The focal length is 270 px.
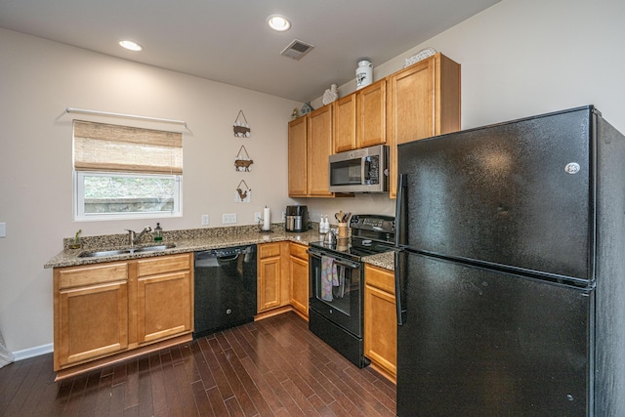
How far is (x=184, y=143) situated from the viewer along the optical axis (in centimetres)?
301

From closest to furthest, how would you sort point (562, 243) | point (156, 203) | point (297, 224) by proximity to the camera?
point (562, 243) → point (156, 203) → point (297, 224)

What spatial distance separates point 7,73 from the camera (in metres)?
2.22

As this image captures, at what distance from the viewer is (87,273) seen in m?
2.10

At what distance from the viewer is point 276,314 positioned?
3.13 meters

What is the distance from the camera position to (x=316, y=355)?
2.33 metres

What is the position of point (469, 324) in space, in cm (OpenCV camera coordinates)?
(74, 55, 125)

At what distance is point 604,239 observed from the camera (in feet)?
3.32

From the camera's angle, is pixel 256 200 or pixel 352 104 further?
pixel 256 200

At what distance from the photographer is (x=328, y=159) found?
299 cm

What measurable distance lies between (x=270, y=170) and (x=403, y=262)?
2526mm

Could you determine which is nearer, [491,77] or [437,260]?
[437,260]

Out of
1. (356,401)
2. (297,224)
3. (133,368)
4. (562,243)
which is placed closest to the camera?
(562,243)

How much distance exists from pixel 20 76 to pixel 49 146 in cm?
60

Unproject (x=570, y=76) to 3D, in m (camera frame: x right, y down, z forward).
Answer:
(1.55, -0.79, 1.59)

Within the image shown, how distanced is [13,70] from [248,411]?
130 inches

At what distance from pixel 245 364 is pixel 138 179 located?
7.07 feet

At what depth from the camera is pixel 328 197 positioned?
3293 millimetres

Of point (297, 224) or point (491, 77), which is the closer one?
point (491, 77)

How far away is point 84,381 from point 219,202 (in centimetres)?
195

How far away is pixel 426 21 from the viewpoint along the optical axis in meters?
2.08

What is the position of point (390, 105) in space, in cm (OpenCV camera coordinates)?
(68, -90, 232)

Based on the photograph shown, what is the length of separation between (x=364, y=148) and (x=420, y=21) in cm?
105
